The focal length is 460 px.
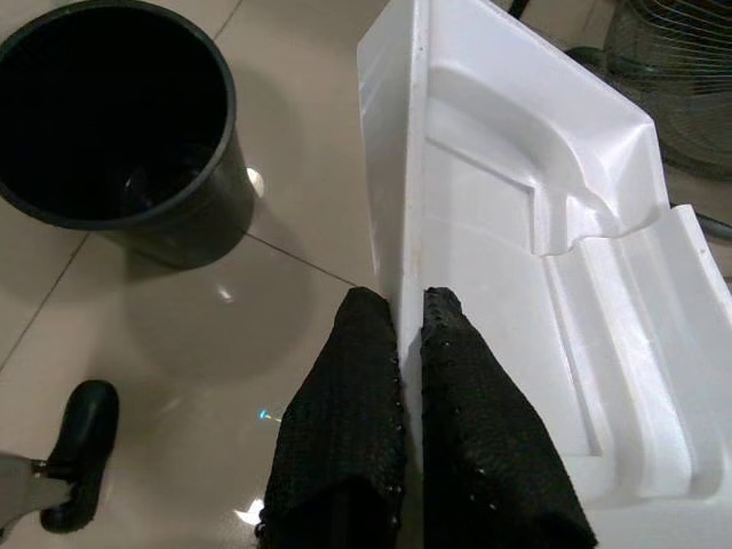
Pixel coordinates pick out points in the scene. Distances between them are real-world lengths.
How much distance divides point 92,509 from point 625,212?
68.1 cm

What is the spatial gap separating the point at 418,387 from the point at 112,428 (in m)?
0.661

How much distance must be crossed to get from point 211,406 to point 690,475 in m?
0.585

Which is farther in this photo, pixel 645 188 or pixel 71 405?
pixel 71 405

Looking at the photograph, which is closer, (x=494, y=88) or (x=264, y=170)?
(x=494, y=88)

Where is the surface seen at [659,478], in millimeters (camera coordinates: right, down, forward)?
(99, 74, 155)

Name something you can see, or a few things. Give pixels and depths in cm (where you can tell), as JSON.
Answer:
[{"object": "white moulded foam tray", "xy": [515, 206], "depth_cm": 19.4}, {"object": "bin", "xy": [116, 114]}]

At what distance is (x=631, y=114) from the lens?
0.724 ft

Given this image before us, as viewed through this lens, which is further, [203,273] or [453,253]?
[203,273]

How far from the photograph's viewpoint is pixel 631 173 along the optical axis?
0.723ft

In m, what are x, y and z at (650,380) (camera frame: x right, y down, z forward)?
(0.107, 0.044, 0.173)

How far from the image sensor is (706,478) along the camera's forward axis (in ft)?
0.522

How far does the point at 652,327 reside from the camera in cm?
18.5

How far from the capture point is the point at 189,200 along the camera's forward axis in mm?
451

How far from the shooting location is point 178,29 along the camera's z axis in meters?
0.463

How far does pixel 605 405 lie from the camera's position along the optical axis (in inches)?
6.59

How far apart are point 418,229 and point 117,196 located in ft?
2.367

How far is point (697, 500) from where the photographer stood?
154mm
